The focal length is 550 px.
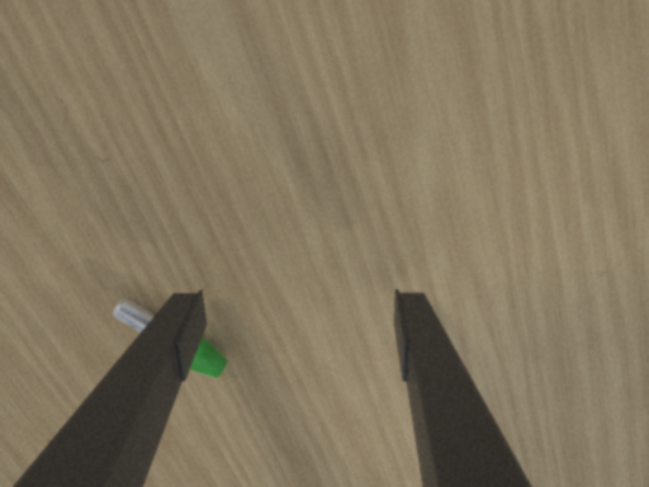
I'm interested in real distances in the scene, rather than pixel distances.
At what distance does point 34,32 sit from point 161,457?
0.120 metres

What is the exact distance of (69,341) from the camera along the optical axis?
0.146m

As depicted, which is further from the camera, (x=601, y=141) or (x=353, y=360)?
(x=353, y=360)

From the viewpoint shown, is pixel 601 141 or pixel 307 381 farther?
pixel 307 381

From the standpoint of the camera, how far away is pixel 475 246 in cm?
13.5

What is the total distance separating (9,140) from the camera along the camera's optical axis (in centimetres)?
12.1

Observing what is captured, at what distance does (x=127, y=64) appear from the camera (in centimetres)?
11.4

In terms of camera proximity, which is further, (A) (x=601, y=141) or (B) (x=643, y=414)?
(B) (x=643, y=414)

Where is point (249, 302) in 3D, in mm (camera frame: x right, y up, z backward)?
(-19, -15, -141)

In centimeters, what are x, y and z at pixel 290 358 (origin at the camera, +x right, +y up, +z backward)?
(-0.9, -3.1, -14.9)

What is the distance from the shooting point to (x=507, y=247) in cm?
13.5

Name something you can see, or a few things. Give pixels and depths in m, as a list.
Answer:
- plug (207,350): 0.140 m

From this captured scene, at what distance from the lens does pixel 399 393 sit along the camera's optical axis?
0.155 m

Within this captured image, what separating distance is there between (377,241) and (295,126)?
3.4 centimetres

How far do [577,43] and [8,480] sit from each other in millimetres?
195

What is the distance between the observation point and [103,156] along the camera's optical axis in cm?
12.3

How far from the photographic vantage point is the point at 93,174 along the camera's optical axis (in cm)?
12.5

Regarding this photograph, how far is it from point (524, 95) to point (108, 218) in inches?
3.85
